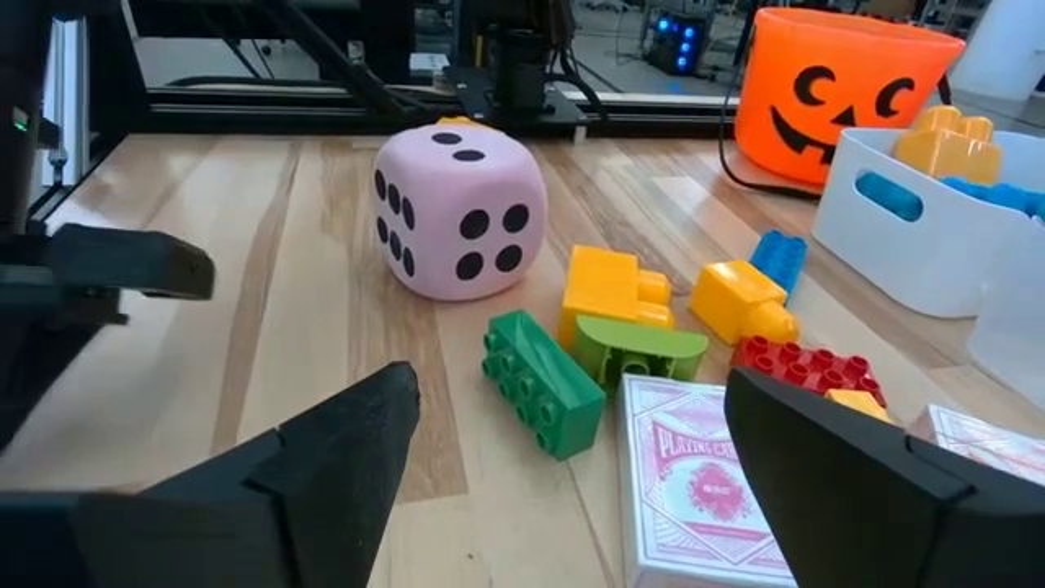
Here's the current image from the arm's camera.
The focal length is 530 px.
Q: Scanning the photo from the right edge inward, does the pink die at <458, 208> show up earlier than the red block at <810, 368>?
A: no
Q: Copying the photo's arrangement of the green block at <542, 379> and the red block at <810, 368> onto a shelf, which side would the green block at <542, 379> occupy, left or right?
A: left
